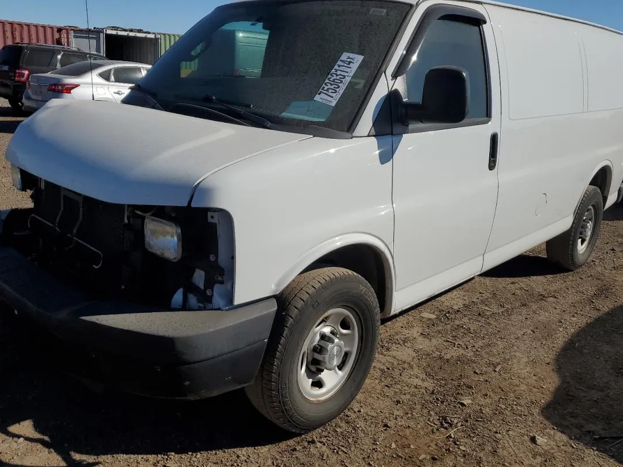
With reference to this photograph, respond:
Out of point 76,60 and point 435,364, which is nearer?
point 435,364

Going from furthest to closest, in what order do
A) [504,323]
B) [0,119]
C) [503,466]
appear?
[0,119] > [504,323] > [503,466]

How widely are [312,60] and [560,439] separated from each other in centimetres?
241

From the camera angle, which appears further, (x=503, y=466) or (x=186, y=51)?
(x=186, y=51)

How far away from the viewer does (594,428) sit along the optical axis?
341 cm

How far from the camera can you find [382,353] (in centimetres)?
415

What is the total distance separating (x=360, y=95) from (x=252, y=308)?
1.25 metres

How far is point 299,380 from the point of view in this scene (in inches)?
120

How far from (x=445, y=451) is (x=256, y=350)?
1181 millimetres

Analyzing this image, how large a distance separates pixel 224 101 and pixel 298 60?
469 mm

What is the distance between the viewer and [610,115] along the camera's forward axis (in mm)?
5702

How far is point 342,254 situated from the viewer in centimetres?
336

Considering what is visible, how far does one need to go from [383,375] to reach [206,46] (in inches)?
92.3

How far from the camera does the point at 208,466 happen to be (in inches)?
115

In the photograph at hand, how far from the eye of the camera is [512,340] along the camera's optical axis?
4.47 meters

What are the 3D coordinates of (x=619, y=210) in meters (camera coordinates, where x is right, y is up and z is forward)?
(4.50, 0.34, 9.10)

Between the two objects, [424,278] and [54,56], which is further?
[54,56]

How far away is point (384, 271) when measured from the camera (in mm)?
3428

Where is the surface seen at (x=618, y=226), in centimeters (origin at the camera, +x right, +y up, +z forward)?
(398, 9, 807)

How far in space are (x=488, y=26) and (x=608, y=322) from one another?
8.26 ft

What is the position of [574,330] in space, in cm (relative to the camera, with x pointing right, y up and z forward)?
(199, -73, 471)

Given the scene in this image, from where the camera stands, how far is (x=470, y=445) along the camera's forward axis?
10.5 ft

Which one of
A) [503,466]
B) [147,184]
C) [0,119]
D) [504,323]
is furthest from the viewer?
[0,119]
